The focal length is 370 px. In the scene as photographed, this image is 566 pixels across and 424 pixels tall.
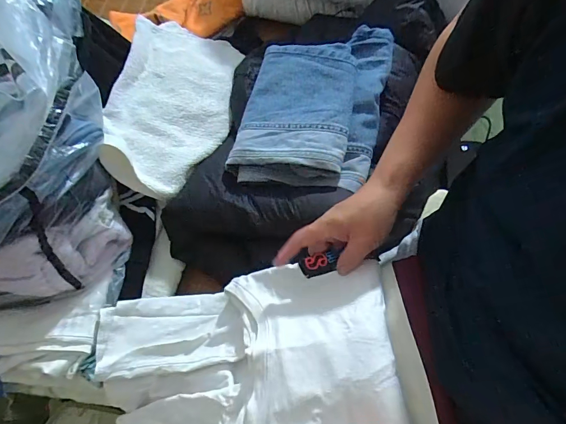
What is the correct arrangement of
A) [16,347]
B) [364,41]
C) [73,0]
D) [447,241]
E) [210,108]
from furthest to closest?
[210,108] > [364,41] > [16,347] > [447,241] > [73,0]

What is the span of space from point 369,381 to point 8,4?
0.41m

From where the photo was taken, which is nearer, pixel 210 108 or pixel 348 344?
pixel 348 344

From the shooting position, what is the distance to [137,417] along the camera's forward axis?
482 millimetres

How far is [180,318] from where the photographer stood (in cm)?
49.2

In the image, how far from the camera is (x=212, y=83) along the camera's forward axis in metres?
0.62

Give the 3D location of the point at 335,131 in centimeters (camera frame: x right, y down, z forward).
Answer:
(7.0, -10.6, 48.5)

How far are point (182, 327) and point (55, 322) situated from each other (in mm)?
158

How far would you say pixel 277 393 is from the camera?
0.36 meters

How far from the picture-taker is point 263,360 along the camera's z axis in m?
0.38

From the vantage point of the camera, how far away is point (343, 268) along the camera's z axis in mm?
408

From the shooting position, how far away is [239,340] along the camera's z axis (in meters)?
0.45

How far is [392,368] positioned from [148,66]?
0.58 meters

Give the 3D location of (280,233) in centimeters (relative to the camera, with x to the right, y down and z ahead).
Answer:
(-0.4, 2.8, 48.0)

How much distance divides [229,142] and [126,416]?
16.21 inches

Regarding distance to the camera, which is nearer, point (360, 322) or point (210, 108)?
point (360, 322)

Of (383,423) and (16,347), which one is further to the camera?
(16,347)

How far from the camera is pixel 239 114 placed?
60.5 centimetres

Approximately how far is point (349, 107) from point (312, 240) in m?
0.21

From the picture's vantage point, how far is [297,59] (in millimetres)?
554

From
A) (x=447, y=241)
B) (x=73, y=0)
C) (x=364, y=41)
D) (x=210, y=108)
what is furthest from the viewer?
(x=210, y=108)

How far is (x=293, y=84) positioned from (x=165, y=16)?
36.8cm

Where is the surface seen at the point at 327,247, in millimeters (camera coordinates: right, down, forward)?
(52, 40, 422)
